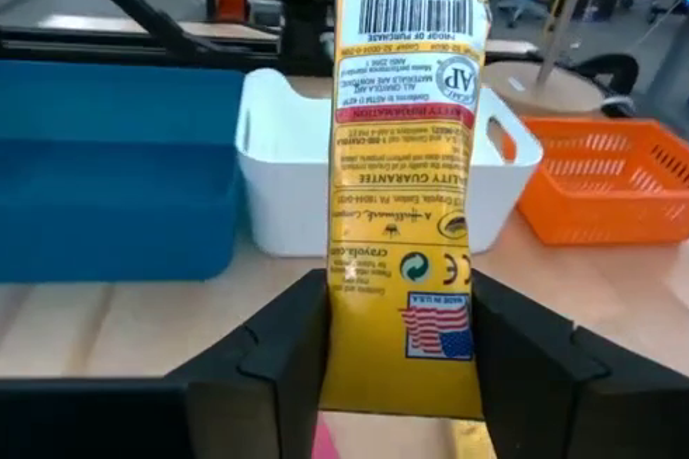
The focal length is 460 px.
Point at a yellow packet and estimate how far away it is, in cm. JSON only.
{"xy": [404, 164], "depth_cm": 9.2}
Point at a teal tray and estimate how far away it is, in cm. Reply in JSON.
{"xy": [51, 164], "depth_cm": 36.3}
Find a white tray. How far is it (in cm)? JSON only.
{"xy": [289, 177], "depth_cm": 26.2}
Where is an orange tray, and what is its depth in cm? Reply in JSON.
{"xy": [626, 171], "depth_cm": 41.7}
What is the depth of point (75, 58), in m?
0.508
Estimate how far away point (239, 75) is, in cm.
37.8
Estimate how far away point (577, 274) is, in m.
0.323
